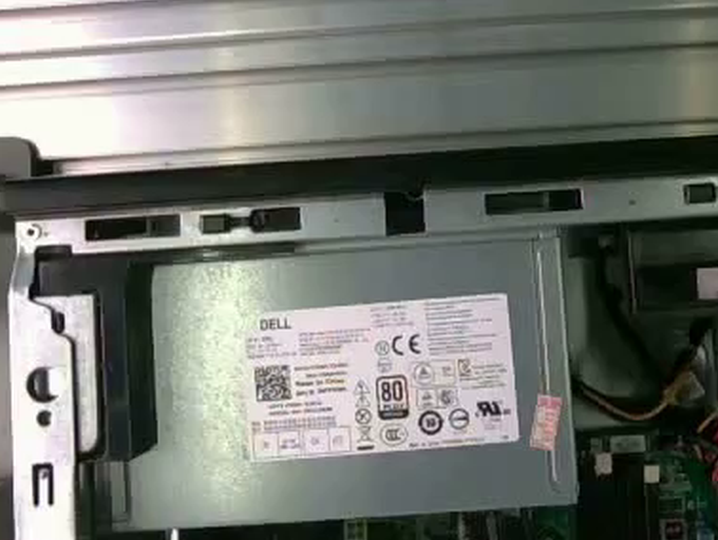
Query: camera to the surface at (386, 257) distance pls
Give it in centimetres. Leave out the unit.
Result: 21.6
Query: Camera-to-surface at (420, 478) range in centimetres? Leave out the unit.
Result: 21.5
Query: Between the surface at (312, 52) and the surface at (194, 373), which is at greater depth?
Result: surface at (312, 52)
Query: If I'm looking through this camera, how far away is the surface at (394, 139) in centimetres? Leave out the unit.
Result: 37.5
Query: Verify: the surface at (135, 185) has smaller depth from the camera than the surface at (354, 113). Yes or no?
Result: yes
